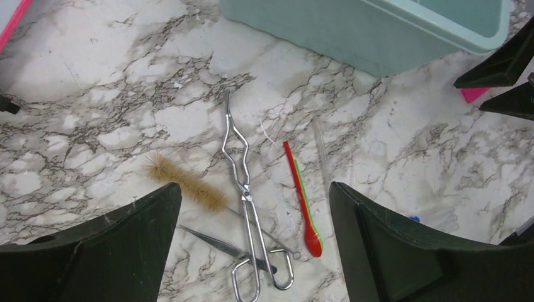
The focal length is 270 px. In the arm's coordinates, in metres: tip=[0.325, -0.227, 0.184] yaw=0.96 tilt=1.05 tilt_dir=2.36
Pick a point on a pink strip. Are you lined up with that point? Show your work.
Pink strip: pixel (19, 15)
Spot straight below the gripper: (219, 192)
Gap right in the image ≈ -0.186 m
Gap up in the image ≈ 0.156 m
Image right, in the arm's axes = (cos(yaw), sin(yaw)) = (cos(0.96), sin(0.96)) = (0.574, 0.819)
Image up, in the arm's axes = (-sin(yaw), cos(yaw)) = (-0.819, 0.574)
Move = gap right · image right + gap up · image up = -0.186 · (0.574, 0.819) + 0.156 · (-0.819, 0.574) = (-0.235, -0.063) m
New position = tip + move = (0.325, -0.227) + (-0.235, -0.063) = (0.090, -0.290) m
Distance to move = √((-0.235)² + (-0.063)²) = 0.243 m
Lined up (within 0.02 m)? 0.243 ≥ 0.02, so no
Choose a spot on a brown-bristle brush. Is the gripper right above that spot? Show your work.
Brown-bristle brush: pixel (165, 172)
Spot straight below the gripper: (219, 192)
Gap right in the image ≈ -0.058 m
Gap up in the image ≈ 0.020 m
Image right, in the arm's axes = (cos(yaw), sin(yaw)) = (cos(0.96), sin(0.96)) = (0.574, 0.819)
Image up, in the arm's axes = (-sin(yaw), cos(yaw)) = (-0.819, 0.574)
Move = gap right · image right + gap up · image up = -0.058 · (0.574, 0.819) + 0.020 · (-0.819, 0.574) = (-0.050, -0.036) m
New position = tip + move = (0.325, -0.227) + (-0.050, -0.036) = (0.275, -0.263) m
Distance to move = √((-0.050)² + (-0.036)²) = 0.062 m
Lined up (within 0.02 m)? 0.062 ≥ 0.02, so no
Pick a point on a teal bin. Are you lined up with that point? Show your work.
Teal bin: pixel (384, 36)
Spot straight below the gripper: (219, 192)
Gap right in the image ≈ 0.145 m
Gap up in the image ≈ 0.153 m
Image right, in the arm's axes = (cos(yaw), sin(yaw)) = (cos(0.96), sin(0.96)) = (0.574, 0.819)
Image up, in the arm's axes = (-sin(yaw), cos(yaw)) = (-0.819, 0.574)
Move = gap right · image right + gap up · image up = 0.145 · (0.574, 0.819) + 0.153 · (-0.819, 0.574) = (-0.042, 0.207) m
New position = tip + move = (0.325, -0.227) + (-0.042, 0.207) = (0.283, -0.020) m
Distance to move = √((-0.042)² + 0.207²) = 0.211 m
Lined up (within 0.02 m)? 0.211 ≥ 0.02, so no
